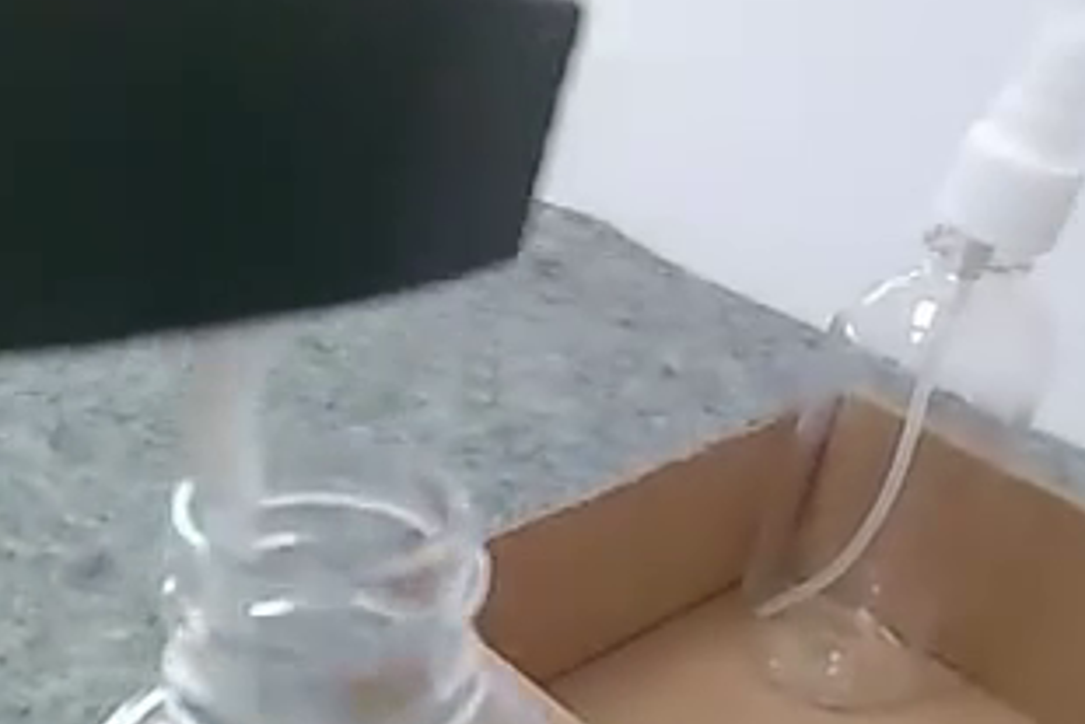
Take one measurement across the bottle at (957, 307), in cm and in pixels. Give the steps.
Real size ≈ 14.8 cm
Edge pixels: (809, 698), (1069, 14)
Size in the image = √((1069 - 809)² + (698 - 14)²) = 732 px
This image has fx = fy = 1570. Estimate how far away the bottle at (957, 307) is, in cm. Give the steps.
Depth = focal length · real size / size in the image = 1570 · 14.8 / 732 = 31.7 cm
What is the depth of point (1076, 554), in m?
0.34
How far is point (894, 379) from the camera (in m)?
0.32
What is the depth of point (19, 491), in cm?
37.8
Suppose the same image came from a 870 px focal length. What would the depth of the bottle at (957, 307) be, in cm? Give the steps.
Depth = focal length · real size / size in the image = 870 · 14.8 / 732 = 17.6 cm
